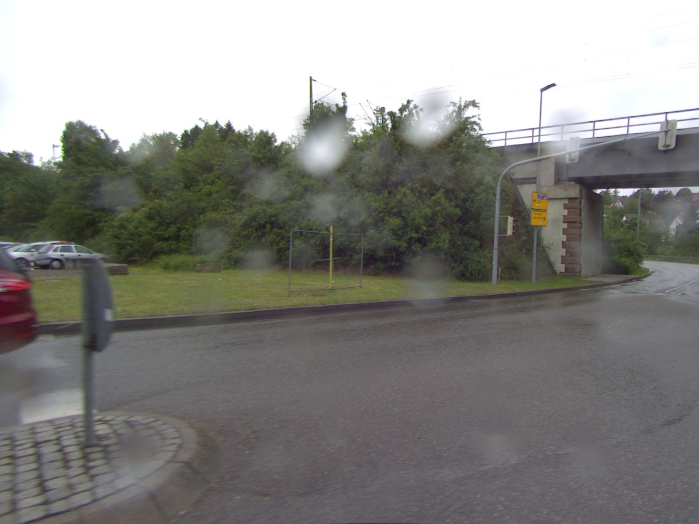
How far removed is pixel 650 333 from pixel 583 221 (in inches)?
932

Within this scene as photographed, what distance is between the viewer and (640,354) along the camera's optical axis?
674 cm

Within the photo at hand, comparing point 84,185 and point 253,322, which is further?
point 84,185

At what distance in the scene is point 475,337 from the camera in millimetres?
7941

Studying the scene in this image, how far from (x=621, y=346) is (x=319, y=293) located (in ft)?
29.3

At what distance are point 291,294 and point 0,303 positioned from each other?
28.7 ft

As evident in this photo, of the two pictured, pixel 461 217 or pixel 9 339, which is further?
pixel 461 217

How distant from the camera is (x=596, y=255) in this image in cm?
3327

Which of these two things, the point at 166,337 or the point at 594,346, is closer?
the point at 594,346

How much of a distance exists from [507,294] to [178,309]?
1293cm

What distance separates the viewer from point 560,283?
21.7 metres

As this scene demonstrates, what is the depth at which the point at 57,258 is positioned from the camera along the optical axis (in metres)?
5.46

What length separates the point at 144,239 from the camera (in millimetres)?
27569

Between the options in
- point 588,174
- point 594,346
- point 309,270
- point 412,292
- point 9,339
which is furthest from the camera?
point 588,174

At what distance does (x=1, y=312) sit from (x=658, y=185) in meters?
38.5

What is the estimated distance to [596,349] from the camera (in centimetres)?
707

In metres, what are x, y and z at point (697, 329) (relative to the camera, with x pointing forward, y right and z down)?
(9.29, 7.97, 1.48)

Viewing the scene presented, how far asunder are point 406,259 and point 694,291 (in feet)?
45.1

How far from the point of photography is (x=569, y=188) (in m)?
27.8

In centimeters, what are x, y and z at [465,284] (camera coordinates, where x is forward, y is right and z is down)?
(1801, 496, 94)

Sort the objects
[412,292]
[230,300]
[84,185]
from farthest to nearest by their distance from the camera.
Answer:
[84,185] > [412,292] > [230,300]

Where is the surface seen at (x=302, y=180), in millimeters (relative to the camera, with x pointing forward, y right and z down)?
(24231, -2610, -4330)

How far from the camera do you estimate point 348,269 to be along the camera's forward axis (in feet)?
72.5
